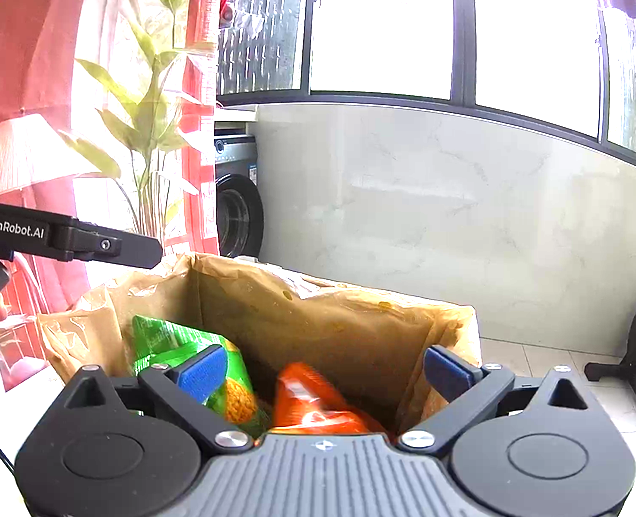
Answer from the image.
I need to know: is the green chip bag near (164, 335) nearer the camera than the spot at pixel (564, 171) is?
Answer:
yes
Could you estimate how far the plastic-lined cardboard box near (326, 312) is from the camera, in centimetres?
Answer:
26.5 centimeters
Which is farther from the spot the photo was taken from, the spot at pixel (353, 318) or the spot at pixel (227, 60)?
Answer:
the spot at pixel (227, 60)
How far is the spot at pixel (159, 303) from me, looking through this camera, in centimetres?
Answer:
29.1 centimeters
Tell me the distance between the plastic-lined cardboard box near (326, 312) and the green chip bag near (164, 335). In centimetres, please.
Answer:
13.9 centimeters
